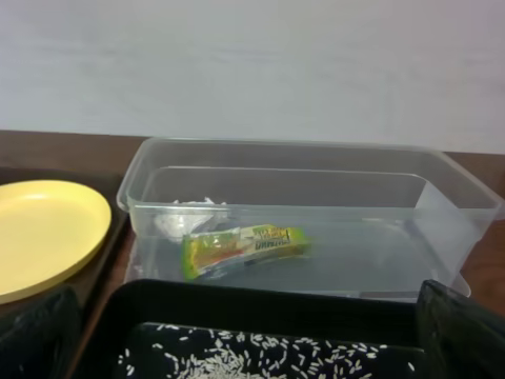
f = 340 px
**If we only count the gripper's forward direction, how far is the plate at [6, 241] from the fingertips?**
0.220 m

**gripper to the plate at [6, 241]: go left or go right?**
left

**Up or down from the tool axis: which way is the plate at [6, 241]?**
down

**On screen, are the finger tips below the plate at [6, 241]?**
yes

